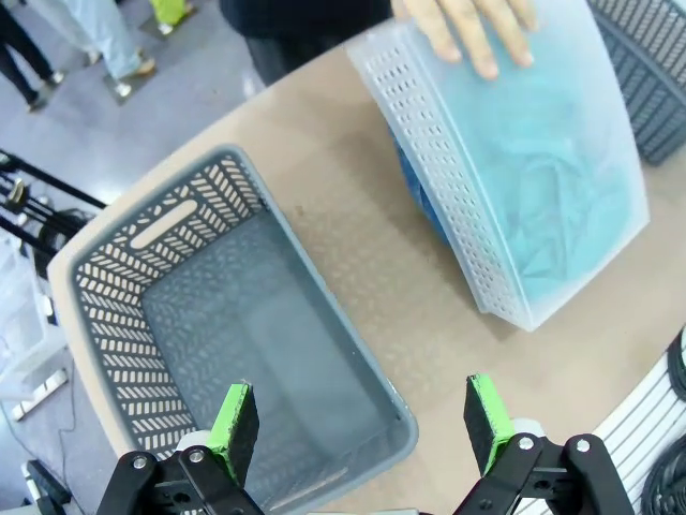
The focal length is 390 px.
depth to the point at (x=98, y=140): 5 feet
depth of the point at (x=93, y=85): 6 feet
the point at (x=188, y=119) depth value: 5 feet
distance from camera to the point at (x=190, y=76): 6 feet
range the point at (x=310, y=115) to the point at (x=188, y=119): 4 feet
